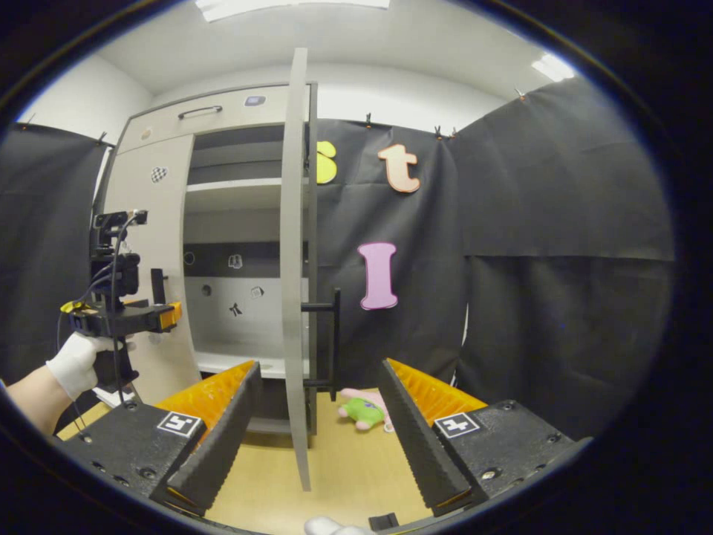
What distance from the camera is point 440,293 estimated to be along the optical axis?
1.095m

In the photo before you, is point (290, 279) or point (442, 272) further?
point (442, 272)

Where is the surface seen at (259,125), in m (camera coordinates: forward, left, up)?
(0.399, 0.193, 0.355)

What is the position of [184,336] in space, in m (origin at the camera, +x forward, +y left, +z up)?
(0.380, 0.351, -0.165)

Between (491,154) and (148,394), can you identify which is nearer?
(148,394)

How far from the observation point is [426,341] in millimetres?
1102

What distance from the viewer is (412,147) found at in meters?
1.070

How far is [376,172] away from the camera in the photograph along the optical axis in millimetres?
1024

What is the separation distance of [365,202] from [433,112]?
89.0 cm

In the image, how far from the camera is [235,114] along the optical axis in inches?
15.00

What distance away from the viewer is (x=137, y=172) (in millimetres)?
328

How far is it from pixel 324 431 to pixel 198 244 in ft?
2.787

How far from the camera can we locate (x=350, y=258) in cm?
100.7

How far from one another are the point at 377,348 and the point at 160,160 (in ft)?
3.724

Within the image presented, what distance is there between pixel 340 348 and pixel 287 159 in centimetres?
98.1

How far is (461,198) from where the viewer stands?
1.090m

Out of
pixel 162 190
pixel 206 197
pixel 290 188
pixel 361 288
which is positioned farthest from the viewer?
pixel 361 288

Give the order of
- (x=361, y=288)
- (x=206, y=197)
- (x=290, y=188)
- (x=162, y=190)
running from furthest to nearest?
(x=361, y=288) > (x=206, y=197) > (x=162, y=190) > (x=290, y=188)

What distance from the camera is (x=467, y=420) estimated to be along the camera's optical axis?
2.69 inches

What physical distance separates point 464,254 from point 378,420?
0.912 m

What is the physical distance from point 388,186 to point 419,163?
0.815 feet

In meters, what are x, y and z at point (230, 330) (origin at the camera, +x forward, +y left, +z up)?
(0.745, 0.448, -0.259)

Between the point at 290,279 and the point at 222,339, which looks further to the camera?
the point at 222,339
